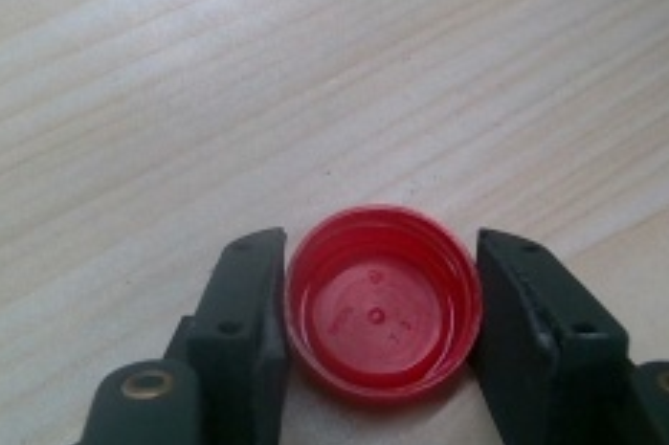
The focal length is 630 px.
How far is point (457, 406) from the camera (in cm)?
10.2
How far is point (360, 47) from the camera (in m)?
0.142
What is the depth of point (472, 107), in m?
0.135
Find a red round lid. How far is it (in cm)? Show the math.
Location: (383, 294)
Opposite edges: (383, 208), (383, 400)
Apparent size = 400 − 208 = 192 px
Actual size ≈ 3.2 cm
Depth = focal length × actual size ÷ apparent size = 630 × 3.2 ÷ 192 = 10.5 cm
